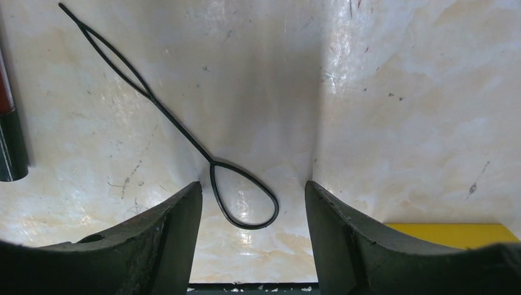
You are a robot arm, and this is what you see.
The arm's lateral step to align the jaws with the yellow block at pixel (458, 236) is 120 mm right.
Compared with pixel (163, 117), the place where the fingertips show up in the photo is lower.
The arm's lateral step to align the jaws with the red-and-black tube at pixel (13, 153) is 121 mm left.
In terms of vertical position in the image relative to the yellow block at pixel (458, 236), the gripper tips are further up.
